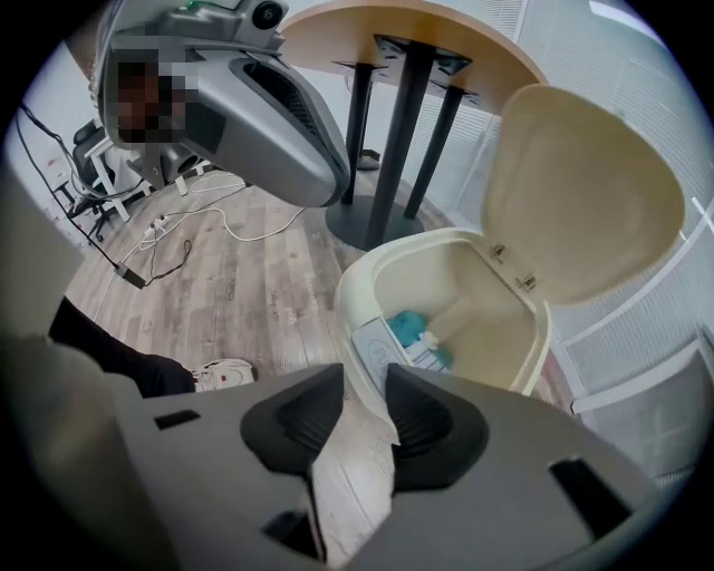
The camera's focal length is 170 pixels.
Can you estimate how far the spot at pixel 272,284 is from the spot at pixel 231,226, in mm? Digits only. 448
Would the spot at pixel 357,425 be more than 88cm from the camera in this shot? No.
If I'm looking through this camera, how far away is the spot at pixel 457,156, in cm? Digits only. 80.8
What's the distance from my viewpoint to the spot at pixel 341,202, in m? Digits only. 0.885
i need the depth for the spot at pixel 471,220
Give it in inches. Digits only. 34.8
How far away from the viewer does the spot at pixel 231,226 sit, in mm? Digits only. 691
